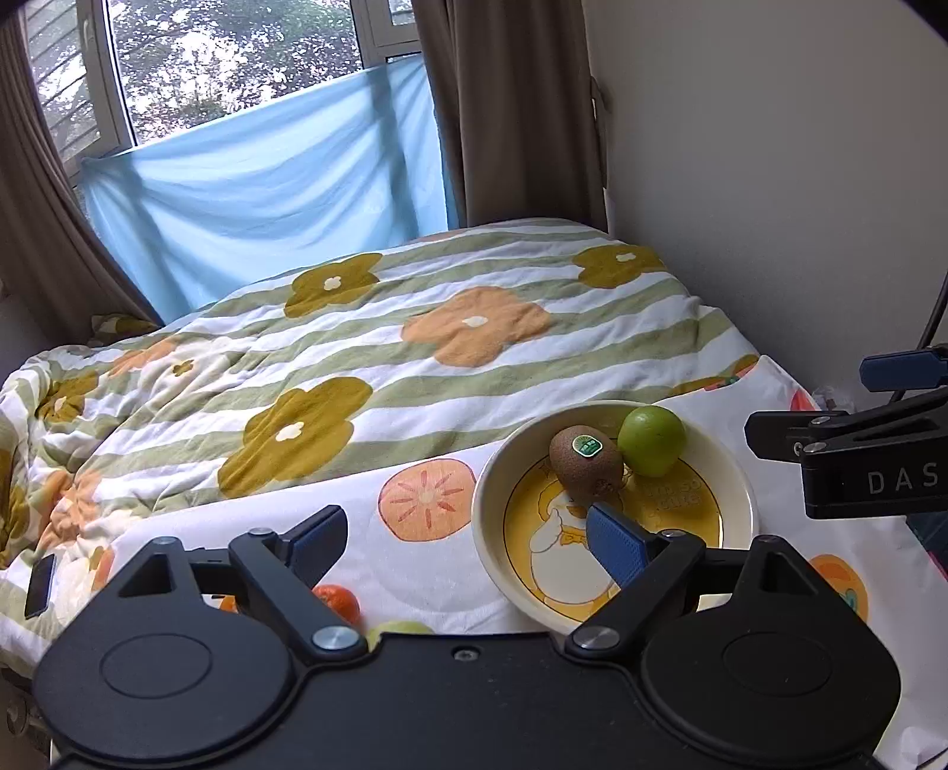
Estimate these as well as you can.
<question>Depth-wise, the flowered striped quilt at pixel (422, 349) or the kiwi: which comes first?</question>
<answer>The kiwi is in front.</answer>
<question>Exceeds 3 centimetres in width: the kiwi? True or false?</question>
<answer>True</answer>
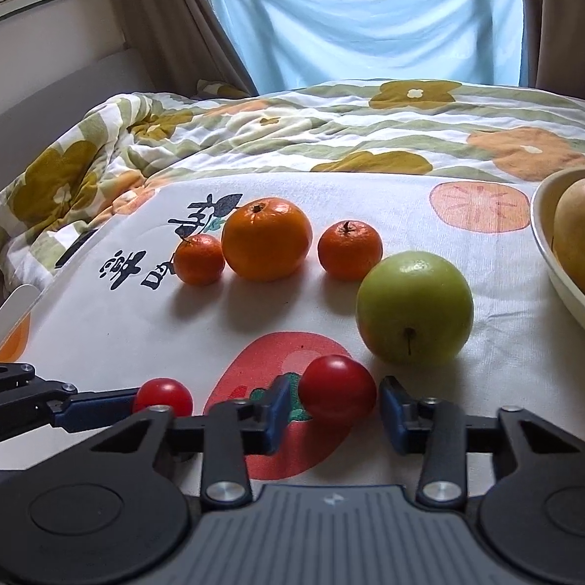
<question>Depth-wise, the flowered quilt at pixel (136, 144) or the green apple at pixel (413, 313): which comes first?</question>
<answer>The green apple is in front.</answer>
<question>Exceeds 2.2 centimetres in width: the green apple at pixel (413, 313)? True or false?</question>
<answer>True</answer>
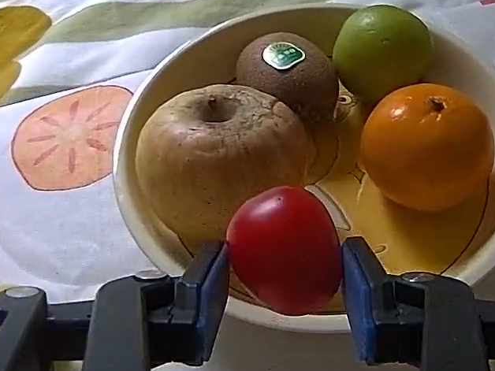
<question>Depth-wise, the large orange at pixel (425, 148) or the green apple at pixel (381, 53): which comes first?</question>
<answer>The large orange is in front.</answer>
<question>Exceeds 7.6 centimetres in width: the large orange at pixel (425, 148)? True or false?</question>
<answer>False</answer>
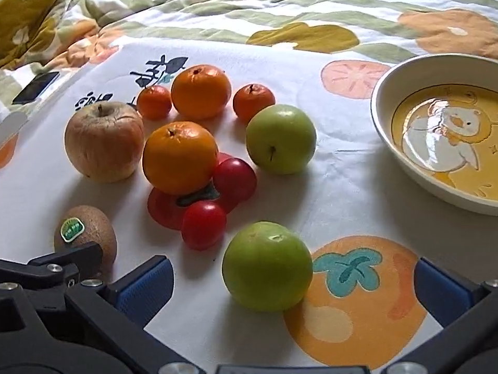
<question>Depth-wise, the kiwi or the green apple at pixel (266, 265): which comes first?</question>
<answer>The green apple is in front.</answer>
